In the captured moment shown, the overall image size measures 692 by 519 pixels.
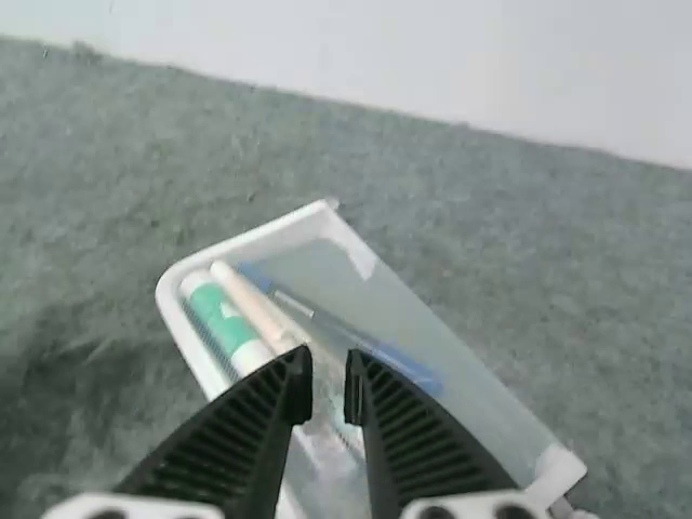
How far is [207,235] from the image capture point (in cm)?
33.4

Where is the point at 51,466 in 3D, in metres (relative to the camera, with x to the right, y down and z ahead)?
(-0.139, 0.094, 0.222)

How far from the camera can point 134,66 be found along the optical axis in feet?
1.641

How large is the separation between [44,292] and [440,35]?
34.8 centimetres

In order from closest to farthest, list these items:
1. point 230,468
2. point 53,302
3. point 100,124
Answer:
point 230,468 → point 53,302 → point 100,124

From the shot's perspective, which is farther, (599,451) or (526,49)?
(526,49)

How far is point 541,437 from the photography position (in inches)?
9.72

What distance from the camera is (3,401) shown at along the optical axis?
24.3cm

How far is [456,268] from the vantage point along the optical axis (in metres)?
0.326

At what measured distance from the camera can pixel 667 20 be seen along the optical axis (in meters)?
0.351

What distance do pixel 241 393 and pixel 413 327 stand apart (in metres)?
0.194

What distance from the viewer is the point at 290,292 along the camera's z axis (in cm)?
30.0

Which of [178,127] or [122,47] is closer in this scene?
[178,127]

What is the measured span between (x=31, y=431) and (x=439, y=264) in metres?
0.245

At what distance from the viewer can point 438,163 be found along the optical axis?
0.408 metres

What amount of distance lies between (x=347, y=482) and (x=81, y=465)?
0.122 meters

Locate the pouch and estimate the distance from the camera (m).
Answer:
(433, 325), 0.292 m

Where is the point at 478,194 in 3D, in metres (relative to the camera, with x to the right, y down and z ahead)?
(0.096, -0.052, 0.383)
